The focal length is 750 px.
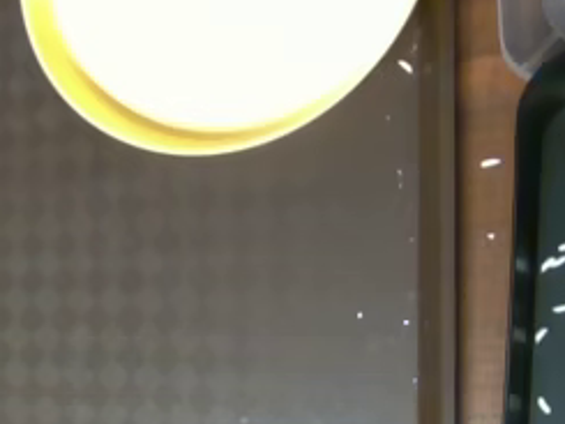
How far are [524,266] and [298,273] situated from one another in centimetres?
8.8

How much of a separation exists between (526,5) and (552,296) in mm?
110

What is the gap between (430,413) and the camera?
0.966 feet

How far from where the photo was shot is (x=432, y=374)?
0.972 feet

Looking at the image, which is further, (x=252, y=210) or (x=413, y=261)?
(x=252, y=210)

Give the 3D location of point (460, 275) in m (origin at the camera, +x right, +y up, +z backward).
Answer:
(0.068, -0.025, -0.300)

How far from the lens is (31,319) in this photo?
347mm

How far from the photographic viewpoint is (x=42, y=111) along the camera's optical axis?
0.358m

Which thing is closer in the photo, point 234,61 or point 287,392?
point 287,392

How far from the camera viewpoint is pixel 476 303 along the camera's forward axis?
29.6 centimetres

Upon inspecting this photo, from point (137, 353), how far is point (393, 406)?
115 mm

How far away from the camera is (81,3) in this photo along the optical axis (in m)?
0.353

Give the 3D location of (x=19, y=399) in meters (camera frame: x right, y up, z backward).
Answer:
(-0.127, -0.091, -0.344)

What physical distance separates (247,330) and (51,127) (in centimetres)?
13.7

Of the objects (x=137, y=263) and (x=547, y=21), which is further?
(x=137, y=263)

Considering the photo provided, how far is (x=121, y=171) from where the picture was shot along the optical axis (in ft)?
1.125

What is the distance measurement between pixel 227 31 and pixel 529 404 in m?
0.196

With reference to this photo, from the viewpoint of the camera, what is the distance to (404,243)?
305mm

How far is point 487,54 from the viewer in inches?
12.09

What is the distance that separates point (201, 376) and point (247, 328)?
0.030m

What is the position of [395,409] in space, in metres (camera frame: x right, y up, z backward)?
(0.045, -0.079, -0.299)
